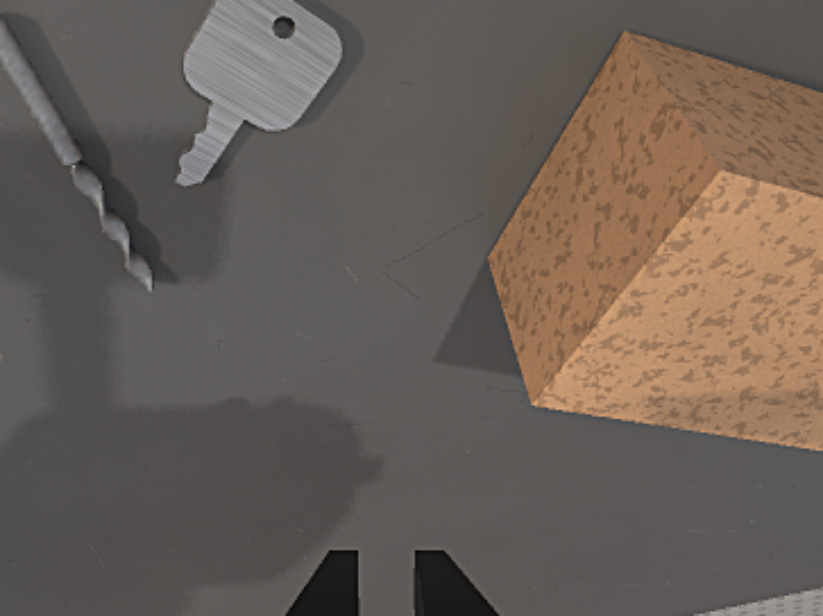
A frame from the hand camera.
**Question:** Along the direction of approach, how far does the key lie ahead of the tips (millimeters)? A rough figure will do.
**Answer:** Approximately 66 millimetres.

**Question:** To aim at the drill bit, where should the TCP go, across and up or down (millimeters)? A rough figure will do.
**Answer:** 59 millimetres left and 45 millimetres up in the gripper's frame.

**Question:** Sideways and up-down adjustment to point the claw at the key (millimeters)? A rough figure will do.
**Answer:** Shift 22 millimetres left and 58 millimetres up.

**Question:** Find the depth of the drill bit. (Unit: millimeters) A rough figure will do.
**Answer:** Maybe 143 millimetres.

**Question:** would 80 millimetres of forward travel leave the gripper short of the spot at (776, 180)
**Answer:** nope

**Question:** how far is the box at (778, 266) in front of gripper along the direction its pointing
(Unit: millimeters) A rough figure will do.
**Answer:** Close to 38 millimetres.

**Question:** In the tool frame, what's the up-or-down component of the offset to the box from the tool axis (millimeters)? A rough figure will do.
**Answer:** Offset is 31 millimetres up.

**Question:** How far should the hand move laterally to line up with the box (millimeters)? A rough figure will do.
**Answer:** Best guess: 64 millimetres right.

